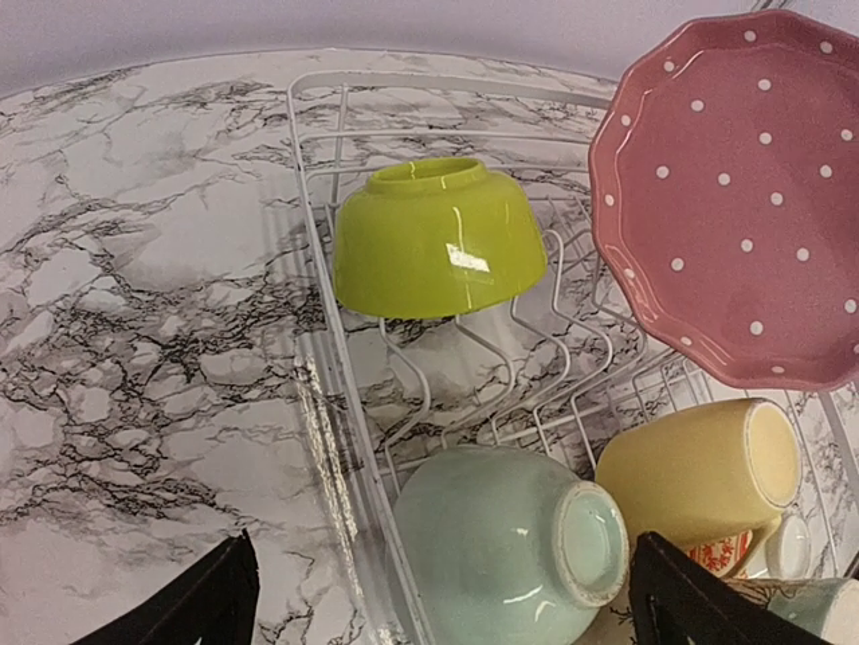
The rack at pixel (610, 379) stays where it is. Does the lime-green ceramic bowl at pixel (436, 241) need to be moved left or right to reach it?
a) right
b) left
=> a) right
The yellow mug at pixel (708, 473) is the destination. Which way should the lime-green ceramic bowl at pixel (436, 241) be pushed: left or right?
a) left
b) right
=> b) right
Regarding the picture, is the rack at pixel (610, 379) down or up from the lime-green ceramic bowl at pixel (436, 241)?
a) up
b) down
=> b) down
